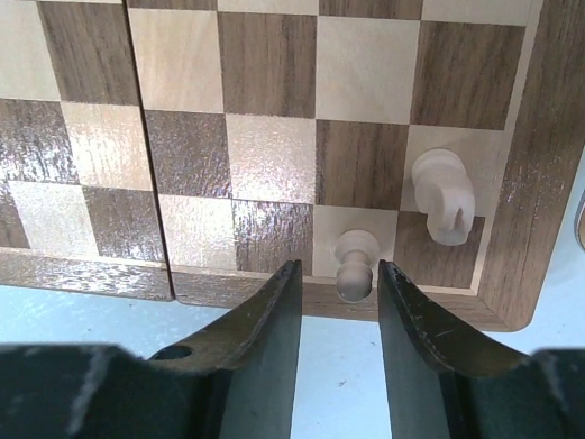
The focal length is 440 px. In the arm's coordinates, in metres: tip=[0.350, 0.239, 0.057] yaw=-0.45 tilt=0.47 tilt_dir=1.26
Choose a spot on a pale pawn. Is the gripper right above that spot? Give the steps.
Pale pawn: pixel (355, 252)
Where the gripper would land: (339, 268)
Offset right in the picture ~ 0.005 m
Offset up in the picture ~ 0.005 m
Picture right, in the arm's axes = (cos(yaw), sin(yaw)) = (cos(-0.45), sin(-0.45)) = (0.900, -0.435)
Picture up, in the arm's axes = (-sin(yaw), cos(yaw)) = (0.435, 0.900)
Move = offset right * picture right + offset up * picture up = 0.005 * (0.900, -0.435) + 0.005 * (0.435, 0.900) = (0.007, 0.002) m
Goal = tip + move = (0.350, 0.239) + (0.007, 0.002) = (0.357, 0.241) m
Length of the move = sqrt(0.007**2 + 0.002**2) = 0.007 m
Lined up (within 0.02 m)? 0.007 < 0.02, so yes
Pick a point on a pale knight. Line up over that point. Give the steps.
Pale knight: pixel (442, 197)
Where the gripper would land: (339, 268)
Offset right in the picture ~ 0.030 m
Offset up in the picture ~ 0.035 m
Picture right, in the arm's axes = (cos(yaw), sin(yaw)) = (cos(-0.45), sin(-0.45)) = (0.900, -0.435)
Picture up, in the arm's axes = (-sin(yaw), cos(yaw)) = (0.435, 0.900)
Move = offset right * picture right + offset up * picture up = 0.030 * (0.900, -0.435) + 0.035 * (0.435, 0.900) = (0.042, 0.018) m
Goal = tip + move = (0.350, 0.239) + (0.042, 0.018) = (0.392, 0.257) m
Length of the move = sqrt(0.042**2 + 0.018**2) = 0.046 m
Already lined up (within 0.02 m)? 0.046 >= 0.02, so no
